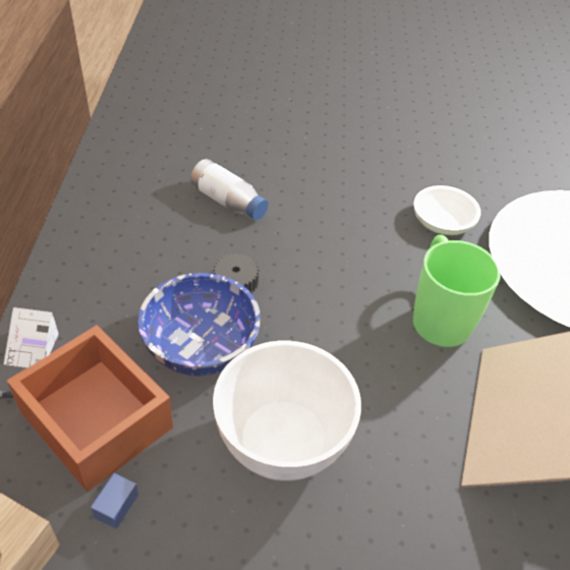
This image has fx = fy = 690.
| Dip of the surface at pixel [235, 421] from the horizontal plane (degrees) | 61 |
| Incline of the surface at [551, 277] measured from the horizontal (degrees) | 0 |
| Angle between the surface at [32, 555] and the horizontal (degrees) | 90 |
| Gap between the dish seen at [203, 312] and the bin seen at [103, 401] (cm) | 2.8 |
